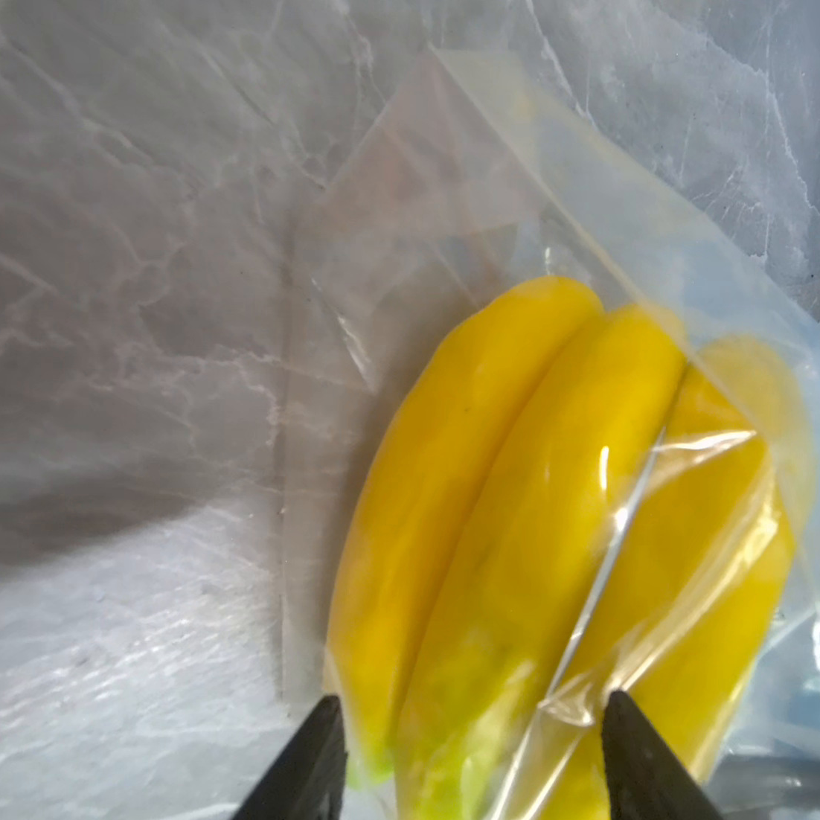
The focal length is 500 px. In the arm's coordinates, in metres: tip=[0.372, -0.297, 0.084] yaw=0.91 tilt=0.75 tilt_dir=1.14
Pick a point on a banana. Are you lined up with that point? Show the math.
Banana: at (570, 460)
Spot straight below the gripper: (479, 720)
Gap right in the picture: about 0.024 m
Gap up in the picture: about 0.044 m
Picture right, in the arm's axes = (cos(yaw), sin(yaw)) = (cos(0.91), sin(0.91)) = (0.614, 0.790)
Picture up, in the arm's axes = (-sin(yaw), cos(yaw)) = (-0.790, 0.614)
Move = gap right * picture right + gap up * picture up = 0.024 * (0.614, 0.790) + 0.044 * (-0.790, 0.614) = (-0.020, 0.046) m
New position = tip + move = (0.372, -0.297) + (-0.020, 0.046) = (0.352, -0.251) m
Distance to move = sqrt((-0.020)^2 + 0.046^2) = 0.050 m
Lined up (within 0.02 m)? 0.050 >= 0.02, so no
